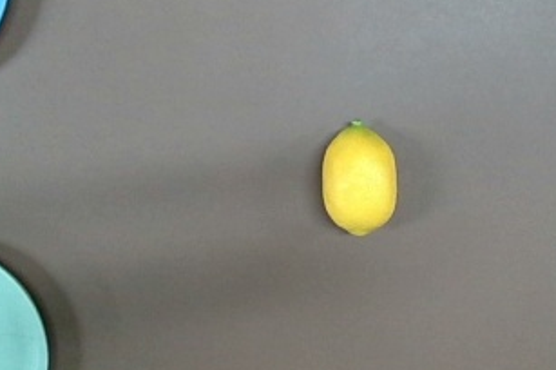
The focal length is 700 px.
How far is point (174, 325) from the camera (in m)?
0.62
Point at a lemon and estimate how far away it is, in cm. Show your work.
Pixel: (357, 158)
Edge pixels: (359, 120), (359, 234)
Size in pixels = 234 - 120 = 114 px
Real size ~ 9.2 cm
Distance from the camera = focal length * real size / size in pixels = 700 * 9.2 / 114 = 56.5 cm
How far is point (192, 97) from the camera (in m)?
0.60
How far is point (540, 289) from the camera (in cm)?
61.1
